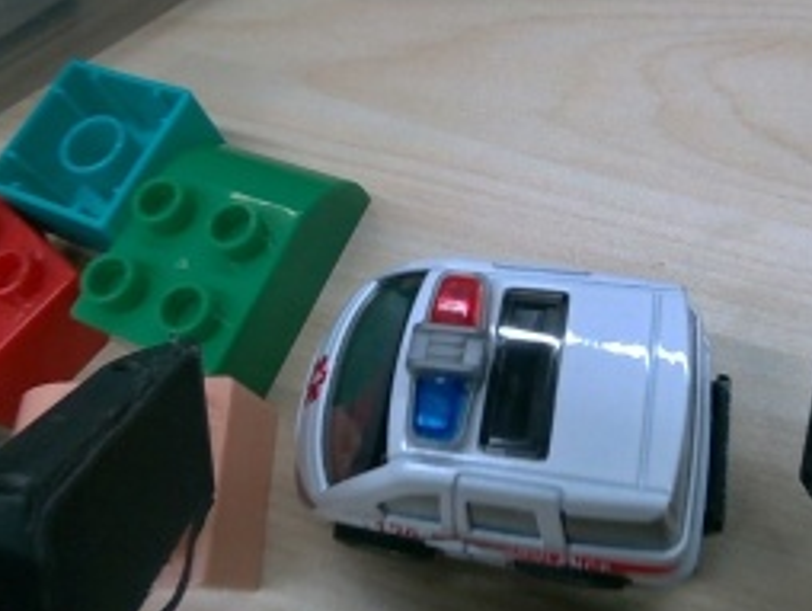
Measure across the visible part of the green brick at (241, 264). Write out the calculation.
Actual size ≈ 3.6 cm
Edge pixels: (130, 205), (313, 303)
Size in the image = √((313 − 130)² + (303 − 205)²) = 208 px
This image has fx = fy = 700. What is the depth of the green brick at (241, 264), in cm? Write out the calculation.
Depth = focal length × actual size / size in the image = 700 × 3.6 / 208 = 12.1 cm
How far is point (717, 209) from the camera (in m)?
0.13
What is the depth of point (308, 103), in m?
0.15
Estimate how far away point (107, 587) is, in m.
0.06
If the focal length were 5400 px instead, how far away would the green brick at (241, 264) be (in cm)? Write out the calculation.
Depth = focal length × actual size / size in the image = 5400 × 3.6 / 208 = 93.5 cm
